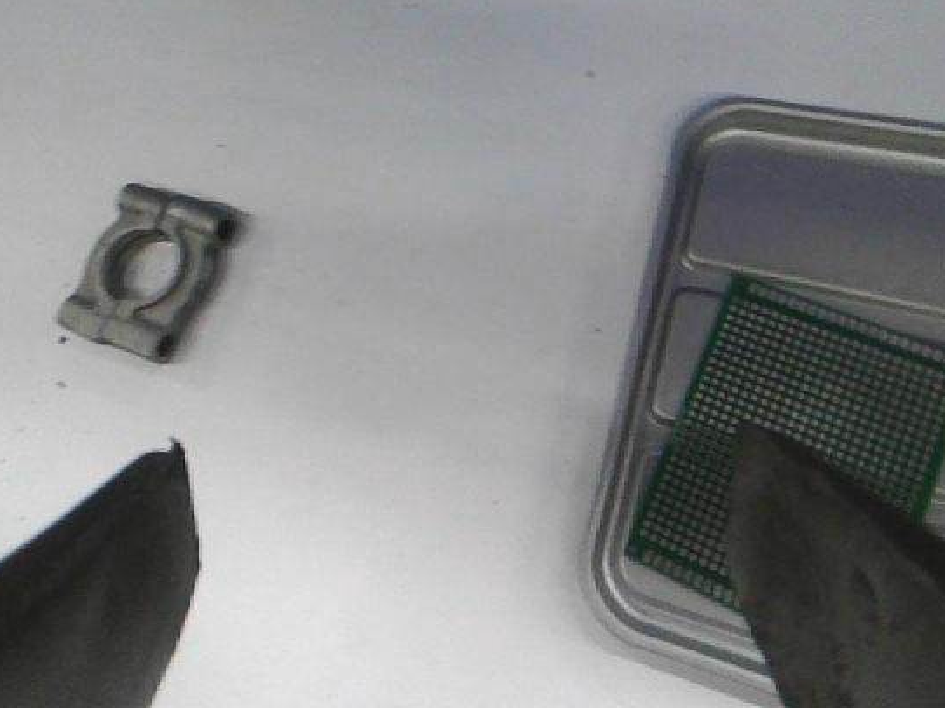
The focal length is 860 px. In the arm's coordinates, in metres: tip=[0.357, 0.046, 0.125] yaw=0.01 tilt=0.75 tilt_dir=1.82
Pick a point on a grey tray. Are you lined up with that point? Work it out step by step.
Grey tray: pixel (870, 215)
Going straight down, the gripper lands at: (567, 550)
Error right in the picture ~ 0.088 m
Error up in the picture ~ 0.084 m
Picture right, in the arm's axes = (cos(yaw), sin(yaw)) = (cos(0.01), sin(0.01)) = (1.000, 0.010)
Picture up, in the arm's axes = (-sin(yaw), cos(yaw)) = (-0.010, 1.000)
Move = error right * picture right + error up * picture up = 0.088 * (1.000, 0.010) + 0.084 * (-0.010, 1.000) = (0.087, 0.085) m
Target = tip + move = (0.357, 0.046) + (0.087, 0.085) = (0.444, 0.131) m
Length of the move = sqrt(0.087**2 + 0.085**2) = 0.122 m
Lined up (within 0.02 m)? 0.122 >= 0.02, so no
